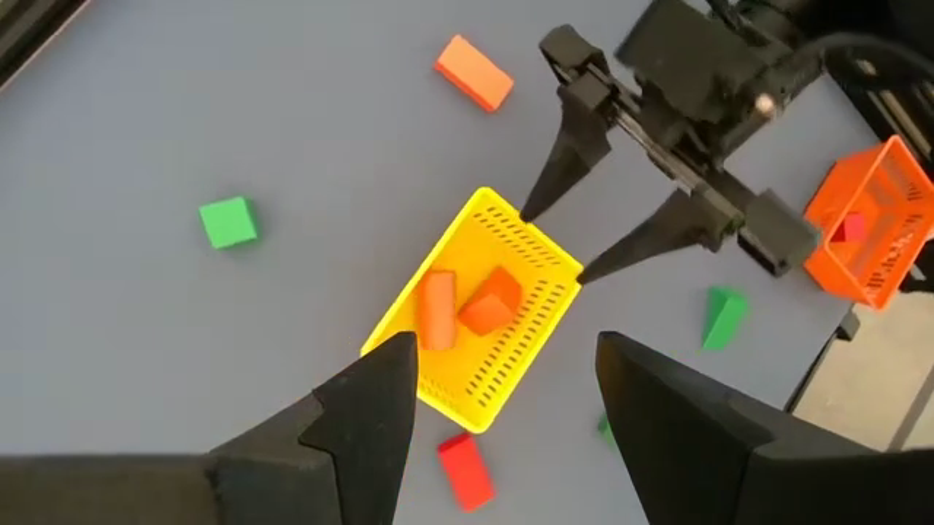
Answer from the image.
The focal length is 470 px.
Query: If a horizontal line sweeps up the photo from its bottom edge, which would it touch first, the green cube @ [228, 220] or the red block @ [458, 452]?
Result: the red block
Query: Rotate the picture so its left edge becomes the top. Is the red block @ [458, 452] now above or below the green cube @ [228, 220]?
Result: below
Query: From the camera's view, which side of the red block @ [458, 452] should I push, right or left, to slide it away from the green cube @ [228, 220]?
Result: left
